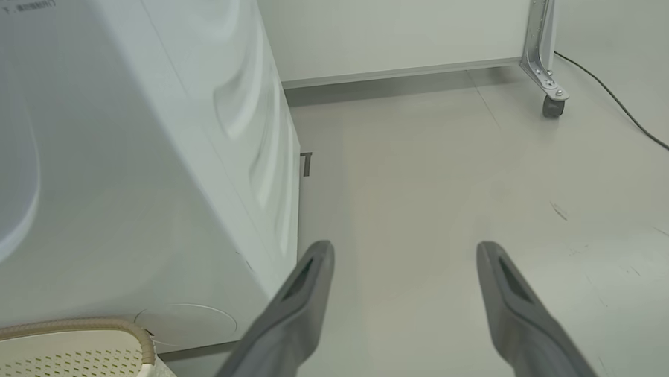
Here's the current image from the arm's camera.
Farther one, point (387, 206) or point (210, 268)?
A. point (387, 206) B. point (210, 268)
A.
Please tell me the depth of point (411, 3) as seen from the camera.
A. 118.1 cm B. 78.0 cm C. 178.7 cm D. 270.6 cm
B.
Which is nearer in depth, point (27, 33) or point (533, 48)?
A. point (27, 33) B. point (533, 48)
A.
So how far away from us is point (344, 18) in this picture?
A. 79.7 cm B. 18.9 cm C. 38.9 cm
A.
